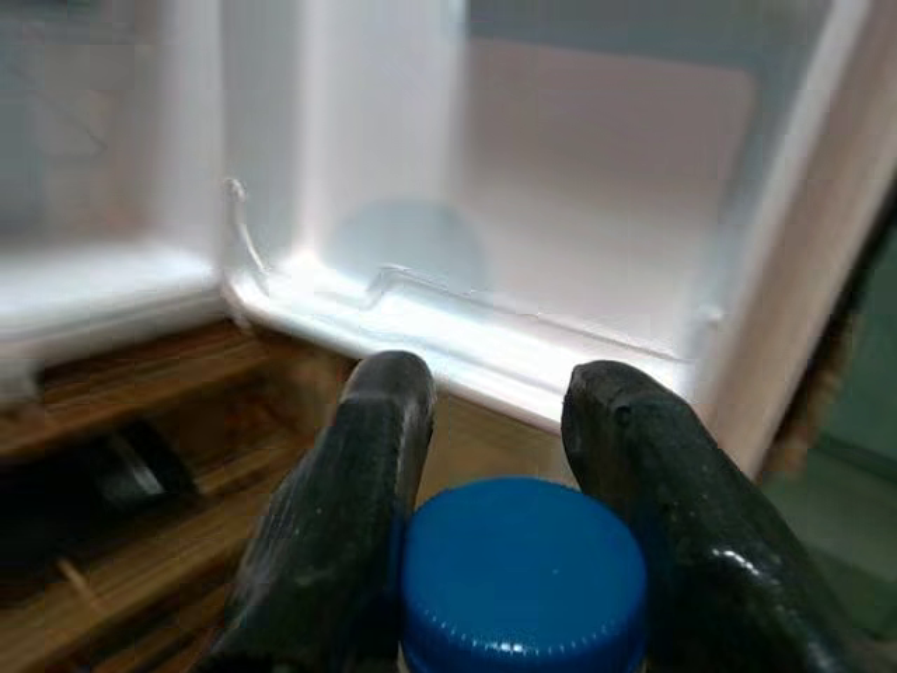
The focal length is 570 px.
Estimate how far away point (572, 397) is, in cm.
9.8
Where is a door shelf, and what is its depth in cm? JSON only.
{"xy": [463, 330], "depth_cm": 35.5}
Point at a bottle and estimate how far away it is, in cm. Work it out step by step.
Position in the image: (522, 575)
Opposite edges: (402, 574), (646, 574)
Apparent size = 646 - 402 = 244 px
Actual size ≈ 2.7 cm
Distance from the camera = focal length × actual size / apparent size = 570 × 2.7 / 244 = 6.3 cm
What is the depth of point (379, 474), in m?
0.063
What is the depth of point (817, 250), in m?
0.247
